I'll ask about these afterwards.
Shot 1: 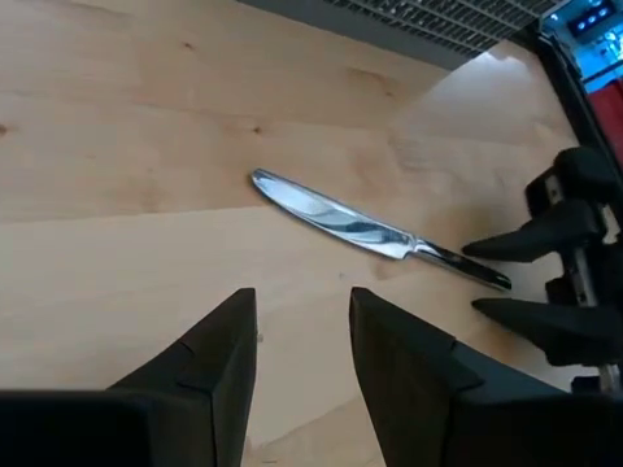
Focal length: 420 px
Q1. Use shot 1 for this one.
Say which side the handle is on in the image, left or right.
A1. right

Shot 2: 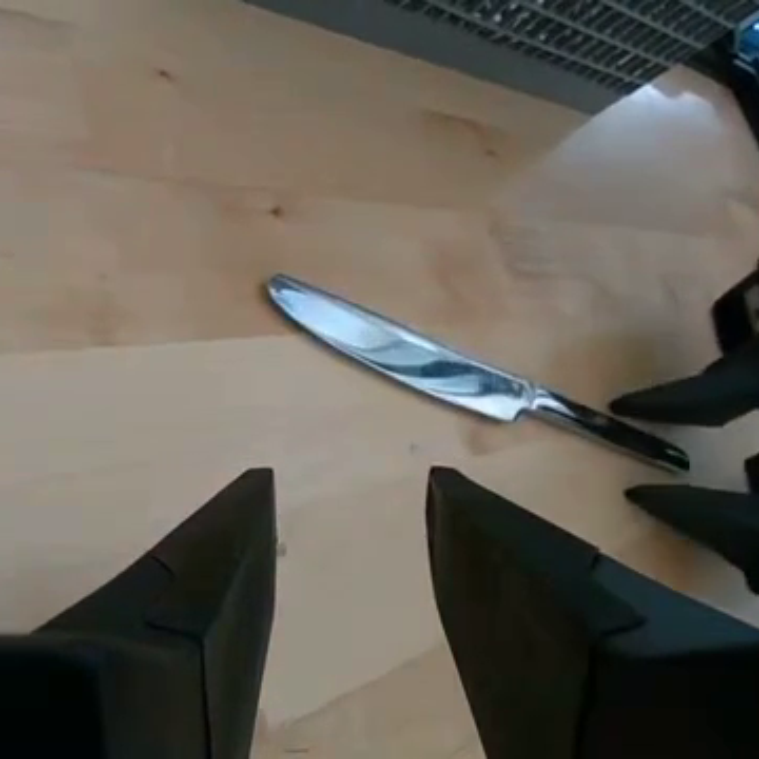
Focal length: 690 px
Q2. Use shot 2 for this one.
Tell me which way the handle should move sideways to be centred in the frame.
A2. left

